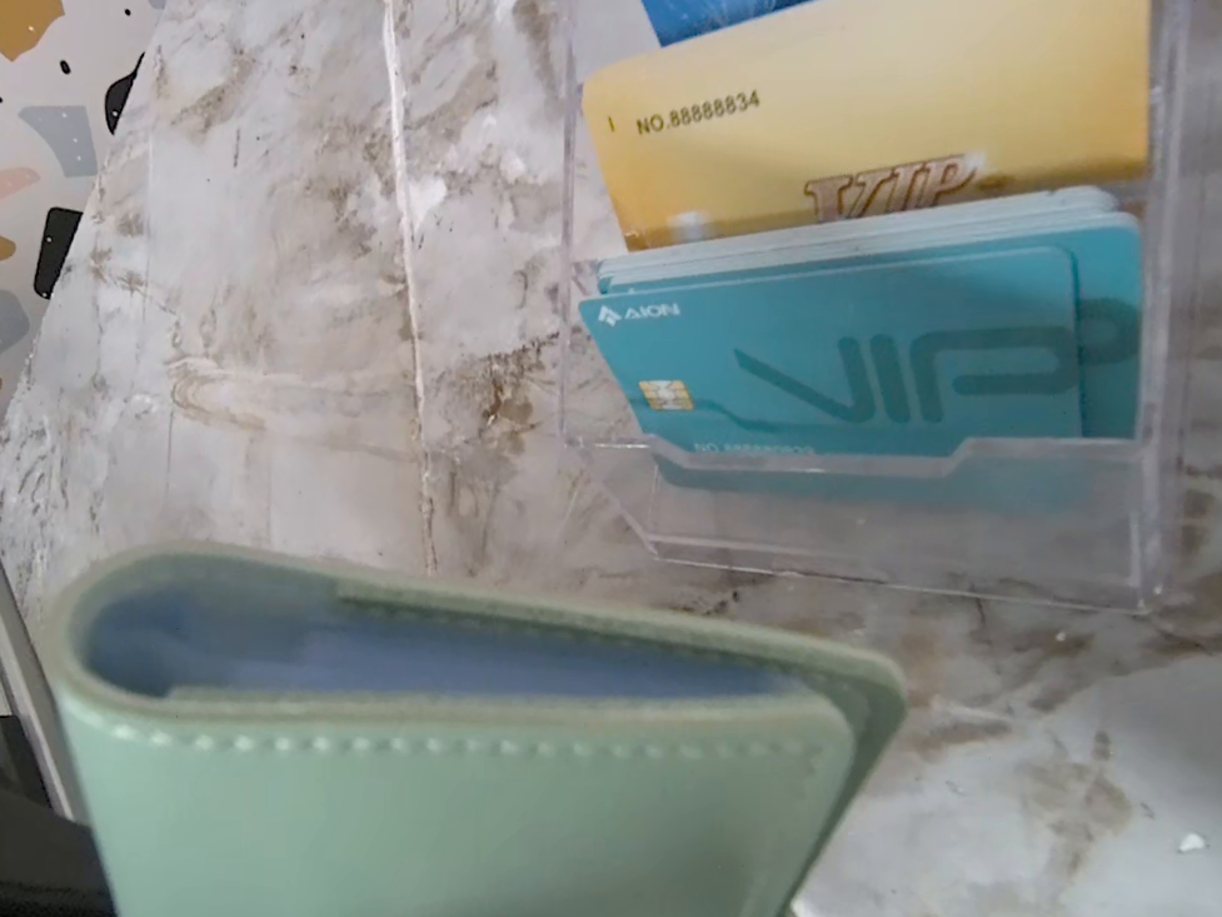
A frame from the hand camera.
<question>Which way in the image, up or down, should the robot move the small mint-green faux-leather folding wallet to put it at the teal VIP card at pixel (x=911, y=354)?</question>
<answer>Up</answer>
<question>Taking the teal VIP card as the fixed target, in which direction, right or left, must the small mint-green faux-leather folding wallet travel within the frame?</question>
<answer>Right</answer>
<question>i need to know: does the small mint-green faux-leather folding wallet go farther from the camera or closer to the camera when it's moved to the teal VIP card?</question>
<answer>Farther</answer>
